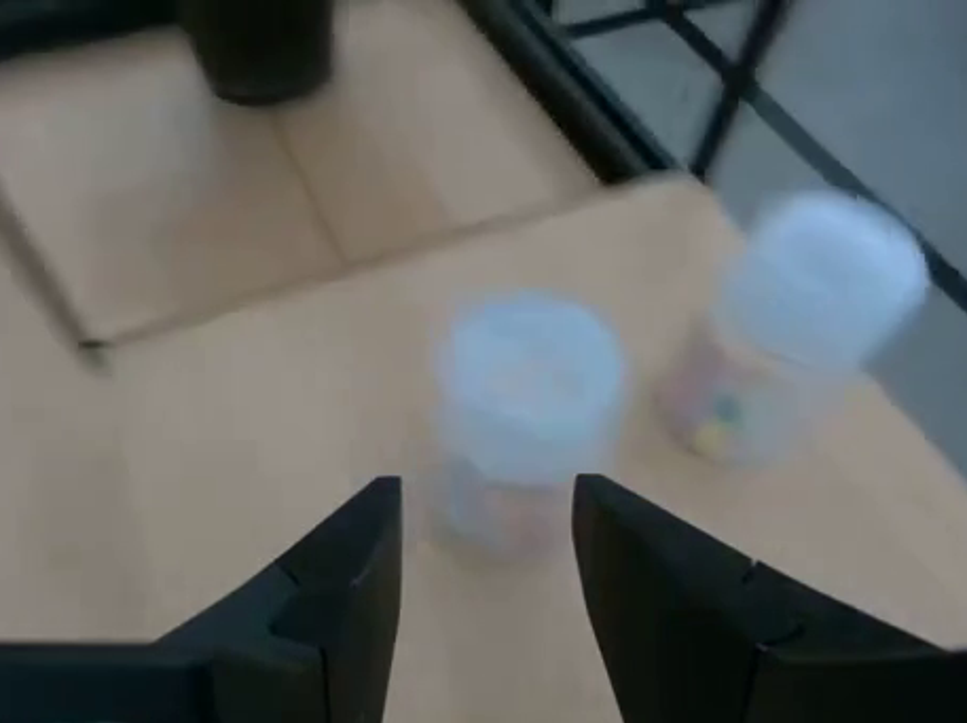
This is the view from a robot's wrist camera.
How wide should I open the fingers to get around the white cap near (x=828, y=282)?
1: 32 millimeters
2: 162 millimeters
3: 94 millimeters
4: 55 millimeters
1
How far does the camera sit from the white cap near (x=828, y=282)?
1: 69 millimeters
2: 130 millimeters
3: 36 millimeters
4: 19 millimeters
2
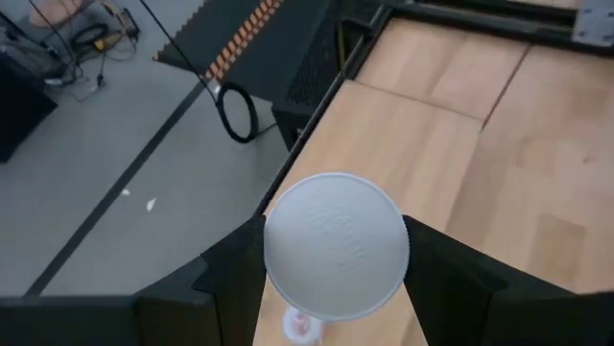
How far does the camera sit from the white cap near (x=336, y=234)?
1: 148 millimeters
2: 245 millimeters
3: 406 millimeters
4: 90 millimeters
4
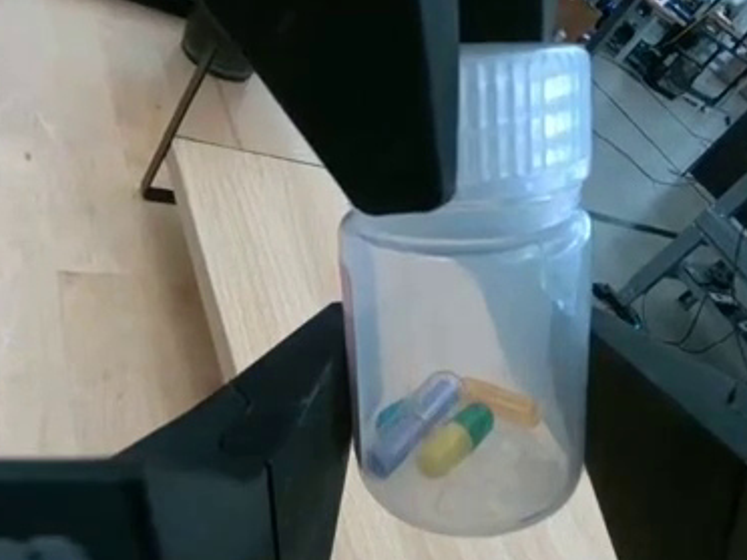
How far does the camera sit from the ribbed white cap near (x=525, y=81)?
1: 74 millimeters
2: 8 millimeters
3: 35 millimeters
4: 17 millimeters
1
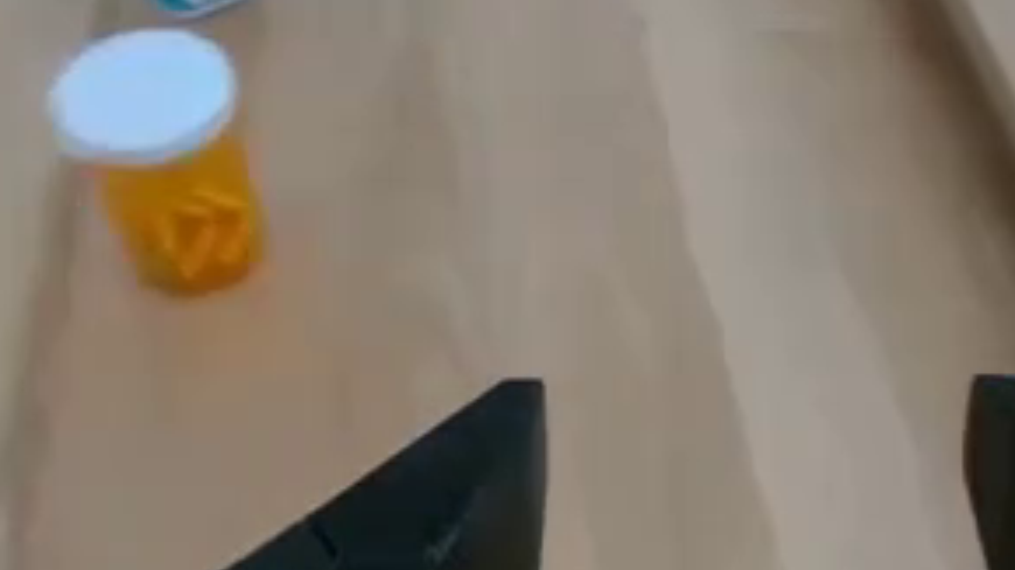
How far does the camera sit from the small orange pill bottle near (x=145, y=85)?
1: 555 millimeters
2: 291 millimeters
2
